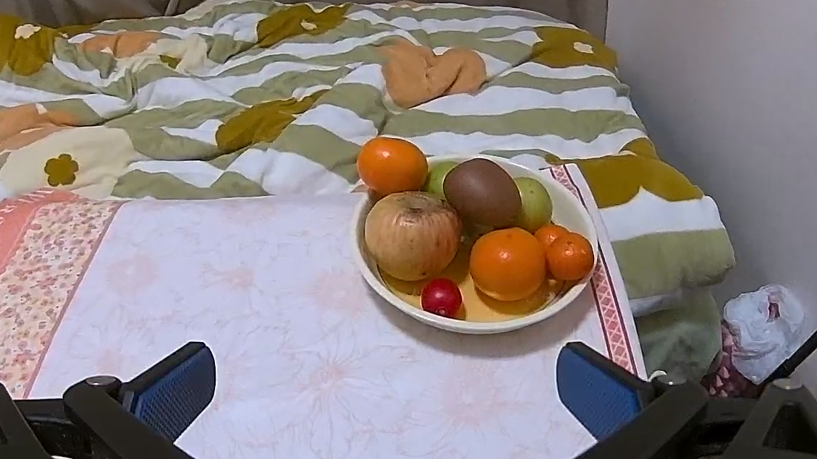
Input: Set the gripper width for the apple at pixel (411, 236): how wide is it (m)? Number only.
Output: 0.072
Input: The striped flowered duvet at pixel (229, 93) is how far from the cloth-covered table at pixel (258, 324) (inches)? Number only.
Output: 29.7
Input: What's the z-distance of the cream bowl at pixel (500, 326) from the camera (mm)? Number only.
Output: 353
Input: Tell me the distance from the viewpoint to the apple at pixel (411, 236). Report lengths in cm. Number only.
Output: 38.1
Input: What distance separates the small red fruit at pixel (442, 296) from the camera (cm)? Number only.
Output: 38.1
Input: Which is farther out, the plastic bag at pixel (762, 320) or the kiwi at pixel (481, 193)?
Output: plastic bag
